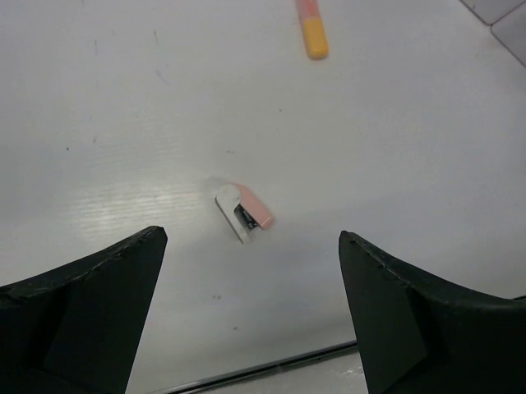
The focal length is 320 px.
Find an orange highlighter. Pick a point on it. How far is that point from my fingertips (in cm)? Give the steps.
Where the fingertips would meet: at (249, 236), depth ≈ 14.9 cm
Orange highlighter: at (315, 38), depth ≈ 37.3 cm
Forward = object depth - fingertip depth = 37.3 - 14.9 = 22.4 cm
Right of the fingertips ≈ 6.7 cm
Down from the fingertips ≈ -20.4 cm
Total distance = sqrt(forward^2 + right^2 + down^2) = sqrt(22.4^2 + 6.7^2 + (-20.4)^2) = 31.0 cm
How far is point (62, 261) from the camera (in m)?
0.325
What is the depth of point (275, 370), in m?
0.353
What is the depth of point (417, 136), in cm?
40.6
